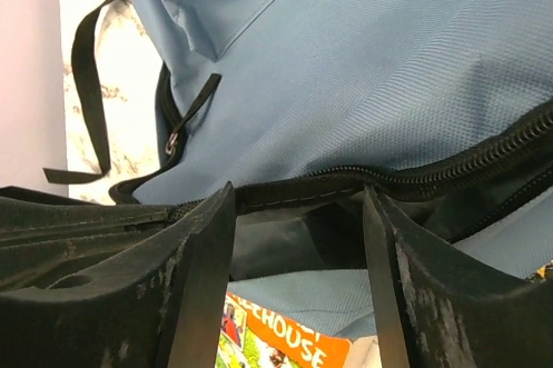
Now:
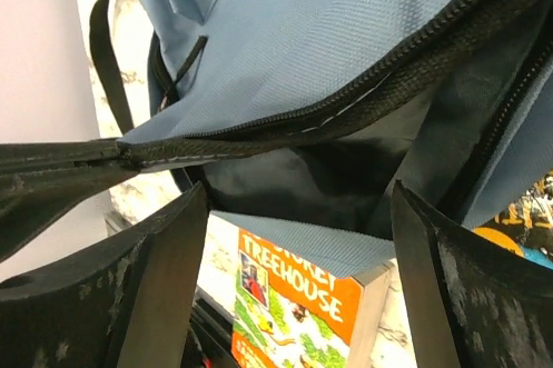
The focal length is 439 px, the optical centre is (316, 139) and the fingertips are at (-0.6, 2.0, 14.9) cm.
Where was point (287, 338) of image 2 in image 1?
out of view
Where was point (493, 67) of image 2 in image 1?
[530, 169]
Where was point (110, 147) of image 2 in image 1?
[160, 211]
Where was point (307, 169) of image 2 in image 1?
[308, 232]
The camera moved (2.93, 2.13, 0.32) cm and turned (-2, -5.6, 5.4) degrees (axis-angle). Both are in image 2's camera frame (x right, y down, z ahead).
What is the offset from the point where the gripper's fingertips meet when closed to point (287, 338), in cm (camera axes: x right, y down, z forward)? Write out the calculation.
Same point in image 1: out of view, so can't triangulate
Depth by eye ~ 33.1 cm
Right of the camera ~ -2.2 cm
Down from the camera ~ 15.2 cm
Offset = (right, down, depth) - fingertips = (-2.2, 15.2, 33.1) - (-0.6, 2.0, 14.9) = (-1.6, 13.2, 18.2) cm
Between the fingers? no
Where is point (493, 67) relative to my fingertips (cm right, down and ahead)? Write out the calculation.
Same point in image 1: (530, 169)
Lens distortion: small
Corrected for the turn = (530, 169) rotated by (2, 5.6, -5.4) degrees = (587, 131)
Shift in x = 587 - 493 = 94 px
Pixels from centre = 587 - 316 = 271 px
Depth = (focal length * move right - pixels from centre * move ahead) / shift = (439 * 2.93 - 271 * 0.32) / 94 = (1286.27 - 86.72) / 94 = 1199.55 / 94 = 12.8 cm
Right of the camera = (x - centre x) * depth / focal length = (493 - 316) * 12.8 / 439 = 5.2 cm
Down from the camera = (y - centre y) * depth / focal length = (67 - 139) * 12.8 / 439 = -2.1 cm
Offset = (right, down, depth) - fingertips = (5.2, -2.1, 12.8) - (-0.6, 2.0, 14.9) = (5.8, -4.1, -2.1) cm
Between the fingers? no
